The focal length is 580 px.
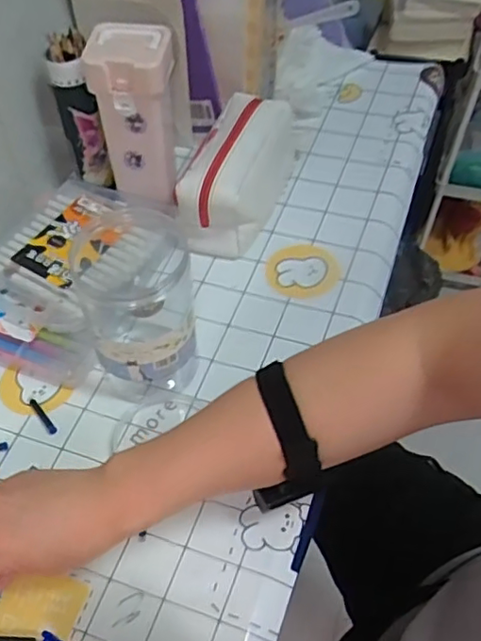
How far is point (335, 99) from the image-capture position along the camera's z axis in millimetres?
930

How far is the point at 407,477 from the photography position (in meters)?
0.690

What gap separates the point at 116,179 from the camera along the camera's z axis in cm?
75.6

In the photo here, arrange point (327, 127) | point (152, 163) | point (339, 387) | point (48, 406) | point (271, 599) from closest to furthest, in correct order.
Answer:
point (339, 387) < point (271, 599) < point (48, 406) < point (152, 163) < point (327, 127)

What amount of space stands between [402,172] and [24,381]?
0.537 m

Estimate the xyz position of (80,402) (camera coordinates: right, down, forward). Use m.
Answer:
(-0.161, 0.084, 0.571)

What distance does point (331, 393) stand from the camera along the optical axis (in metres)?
0.405

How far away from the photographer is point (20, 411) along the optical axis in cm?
56.0

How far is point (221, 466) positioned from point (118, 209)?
38.5 cm

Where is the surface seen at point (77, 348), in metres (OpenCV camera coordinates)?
(-0.169, 0.031, 0.597)

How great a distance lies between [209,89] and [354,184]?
0.693 feet

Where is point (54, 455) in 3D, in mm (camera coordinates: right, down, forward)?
(-178, 128, 528)

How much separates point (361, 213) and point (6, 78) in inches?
16.82

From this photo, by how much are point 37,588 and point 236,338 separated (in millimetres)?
322

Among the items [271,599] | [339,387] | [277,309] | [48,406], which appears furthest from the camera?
[277,309]

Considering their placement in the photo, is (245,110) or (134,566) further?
(245,110)

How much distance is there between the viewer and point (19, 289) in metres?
0.616

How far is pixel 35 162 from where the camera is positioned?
730 mm

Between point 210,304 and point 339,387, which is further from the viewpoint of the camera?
point 210,304

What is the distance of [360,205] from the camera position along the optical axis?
778 millimetres

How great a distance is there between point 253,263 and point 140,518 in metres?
0.382

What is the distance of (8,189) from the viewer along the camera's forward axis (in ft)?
2.279
